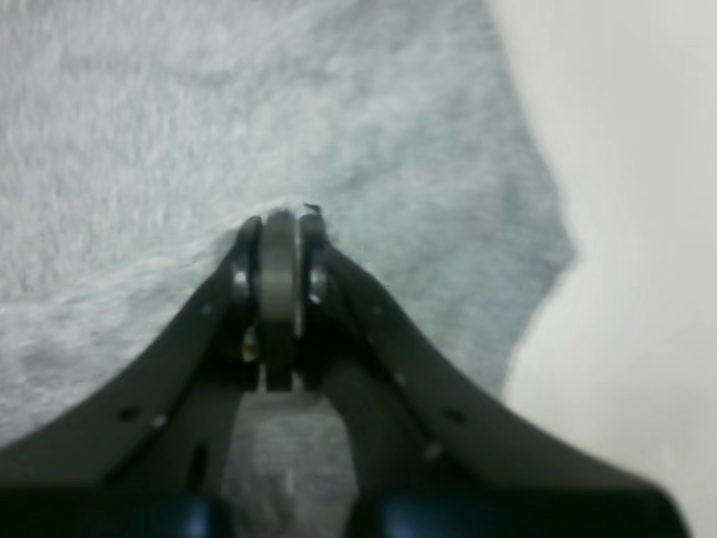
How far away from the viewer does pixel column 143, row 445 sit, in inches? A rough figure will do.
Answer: About 2 inches.
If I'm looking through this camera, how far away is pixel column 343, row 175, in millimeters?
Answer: About 169 millimeters.
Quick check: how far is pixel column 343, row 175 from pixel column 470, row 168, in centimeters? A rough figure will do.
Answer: About 5 centimeters.
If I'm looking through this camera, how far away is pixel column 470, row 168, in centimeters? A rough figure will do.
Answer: About 18 centimeters.
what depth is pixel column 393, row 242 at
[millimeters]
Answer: About 169 millimeters.
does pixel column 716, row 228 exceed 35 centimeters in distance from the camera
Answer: No.
